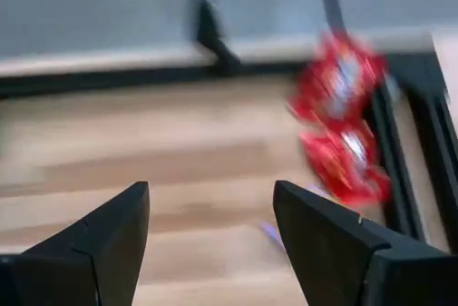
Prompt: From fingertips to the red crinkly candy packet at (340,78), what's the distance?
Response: Estimated at 0.232m.

